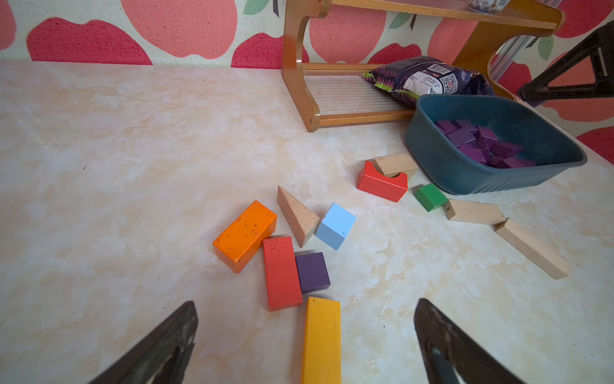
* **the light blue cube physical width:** 29 millimeters
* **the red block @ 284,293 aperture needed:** 29 millimeters
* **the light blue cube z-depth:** 223 millimeters
